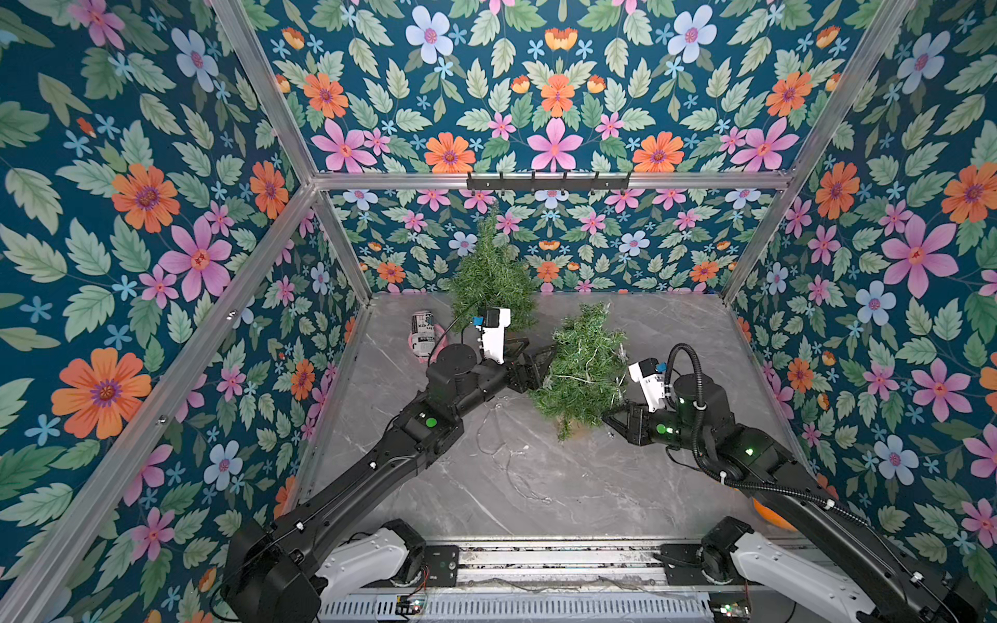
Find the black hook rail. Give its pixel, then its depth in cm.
(564, 183), 93.3 cm
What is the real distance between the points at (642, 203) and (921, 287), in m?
0.584
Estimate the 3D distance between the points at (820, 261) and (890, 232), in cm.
17.4
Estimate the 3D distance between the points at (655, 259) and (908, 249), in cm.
57.1
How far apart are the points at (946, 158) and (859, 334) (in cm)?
33.5
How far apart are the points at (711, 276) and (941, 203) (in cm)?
60.4
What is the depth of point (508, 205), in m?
1.022
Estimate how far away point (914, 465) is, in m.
0.682
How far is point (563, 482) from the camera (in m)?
0.866
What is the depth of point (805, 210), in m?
0.934
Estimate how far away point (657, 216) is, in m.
1.052
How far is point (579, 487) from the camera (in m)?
0.859
